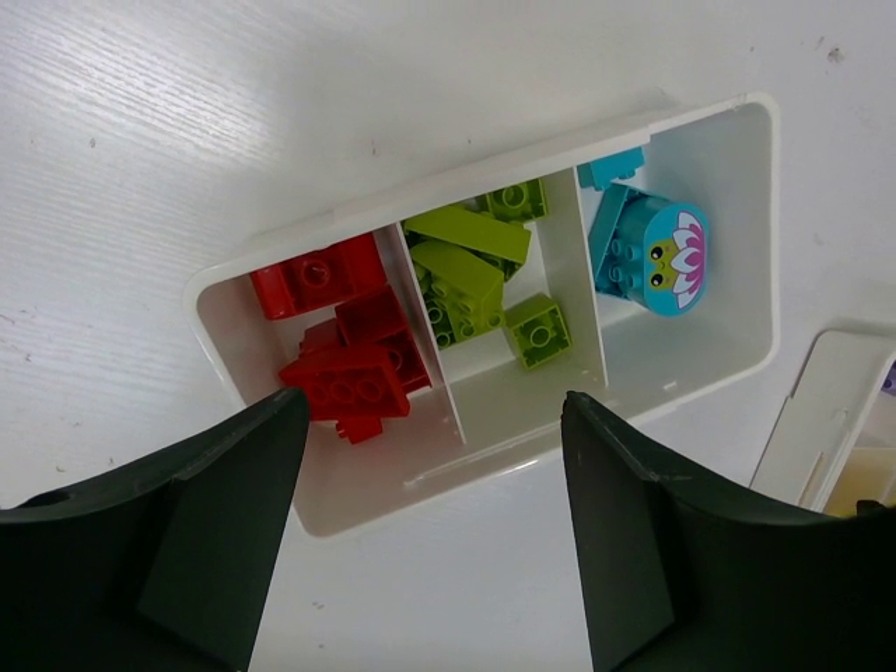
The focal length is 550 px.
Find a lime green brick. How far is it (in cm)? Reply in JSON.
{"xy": [536, 328], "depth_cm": 32.1}
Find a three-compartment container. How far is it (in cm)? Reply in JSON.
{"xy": [486, 419], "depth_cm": 30.6}
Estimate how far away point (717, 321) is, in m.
0.316
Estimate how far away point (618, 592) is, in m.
0.093
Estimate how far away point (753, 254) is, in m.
0.279
